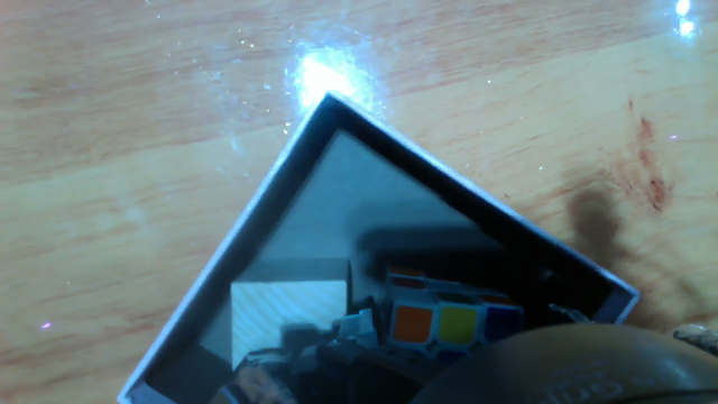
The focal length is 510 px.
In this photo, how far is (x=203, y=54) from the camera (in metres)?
0.261

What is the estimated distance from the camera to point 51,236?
265 millimetres

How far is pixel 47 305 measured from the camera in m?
0.267

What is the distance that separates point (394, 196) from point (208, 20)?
0.430 ft

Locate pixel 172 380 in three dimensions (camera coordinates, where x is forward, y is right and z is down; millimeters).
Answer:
(223, -85, 77)

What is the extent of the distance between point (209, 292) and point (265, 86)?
10.8cm

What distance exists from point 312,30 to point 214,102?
0.062 metres

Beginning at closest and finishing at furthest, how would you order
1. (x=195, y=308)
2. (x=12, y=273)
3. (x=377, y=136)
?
(x=195, y=308), (x=377, y=136), (x=12, y=273)

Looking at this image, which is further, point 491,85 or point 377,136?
point 491,85

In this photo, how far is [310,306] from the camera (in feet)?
0.703

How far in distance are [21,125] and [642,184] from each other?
326mm

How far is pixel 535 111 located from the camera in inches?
10.64

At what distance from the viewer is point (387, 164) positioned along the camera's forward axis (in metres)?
0.265

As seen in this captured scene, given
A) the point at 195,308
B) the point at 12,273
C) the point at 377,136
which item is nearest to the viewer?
the point at 195,308

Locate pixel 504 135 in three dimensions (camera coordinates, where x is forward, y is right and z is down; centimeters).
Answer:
(27.0, 7.3, -3.7)

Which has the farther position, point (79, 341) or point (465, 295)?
point (79, 341)

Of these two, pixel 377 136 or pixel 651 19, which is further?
pixel 651 19

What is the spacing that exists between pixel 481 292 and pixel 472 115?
0.095 m

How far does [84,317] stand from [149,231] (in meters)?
0.057

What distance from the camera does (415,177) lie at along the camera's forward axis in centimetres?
26.5

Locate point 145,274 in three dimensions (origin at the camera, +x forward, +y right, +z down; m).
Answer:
(0.268, -0.116, 0.036)

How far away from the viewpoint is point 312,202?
0.870ft

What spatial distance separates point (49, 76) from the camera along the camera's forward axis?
0.848 feet
